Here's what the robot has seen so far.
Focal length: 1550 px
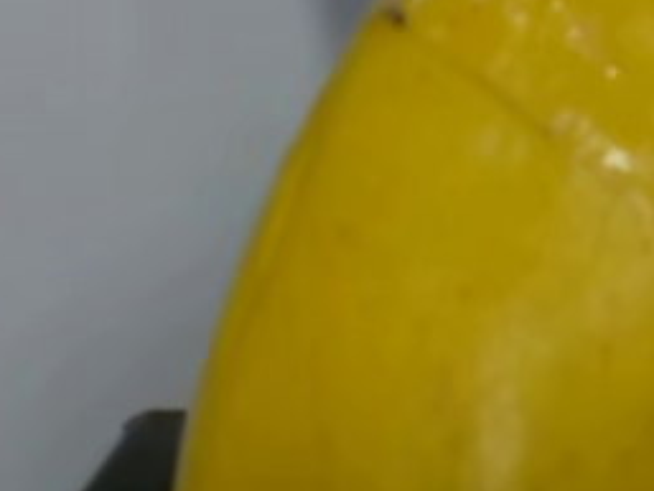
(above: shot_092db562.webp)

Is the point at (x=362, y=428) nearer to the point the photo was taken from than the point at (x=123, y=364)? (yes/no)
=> Yes
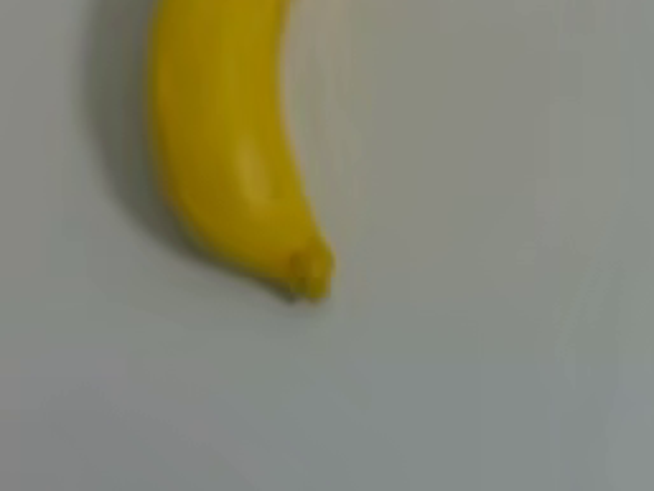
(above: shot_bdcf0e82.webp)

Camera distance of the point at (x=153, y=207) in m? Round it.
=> 0.37
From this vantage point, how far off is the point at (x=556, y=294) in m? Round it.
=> 0.37
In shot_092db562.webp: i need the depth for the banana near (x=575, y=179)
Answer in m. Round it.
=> 0.08
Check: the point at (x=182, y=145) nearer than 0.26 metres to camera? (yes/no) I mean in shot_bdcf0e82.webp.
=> No
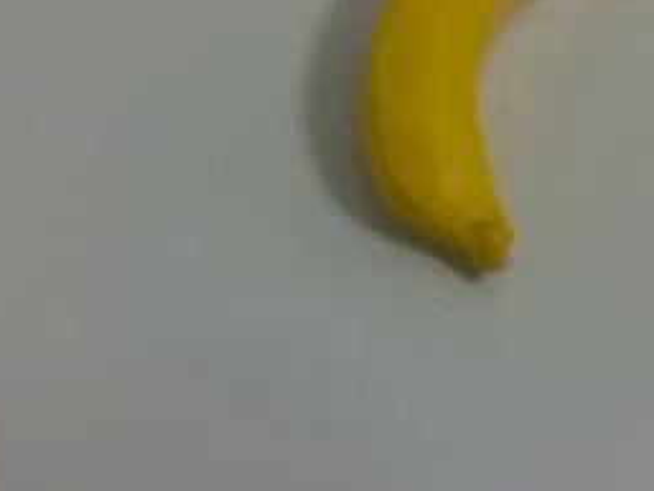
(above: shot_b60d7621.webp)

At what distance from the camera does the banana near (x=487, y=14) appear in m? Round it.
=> 0.42
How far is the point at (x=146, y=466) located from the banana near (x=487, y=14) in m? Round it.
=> 0.15
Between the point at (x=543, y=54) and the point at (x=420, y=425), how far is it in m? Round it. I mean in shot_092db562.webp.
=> 0.02
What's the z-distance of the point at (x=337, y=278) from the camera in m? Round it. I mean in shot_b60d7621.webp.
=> 0.40
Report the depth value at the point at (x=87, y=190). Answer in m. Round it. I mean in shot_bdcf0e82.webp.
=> 0.37
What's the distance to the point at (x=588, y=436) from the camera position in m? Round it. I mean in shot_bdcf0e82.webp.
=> 0.37
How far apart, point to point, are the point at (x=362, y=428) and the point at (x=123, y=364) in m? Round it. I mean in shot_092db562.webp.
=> 0.27
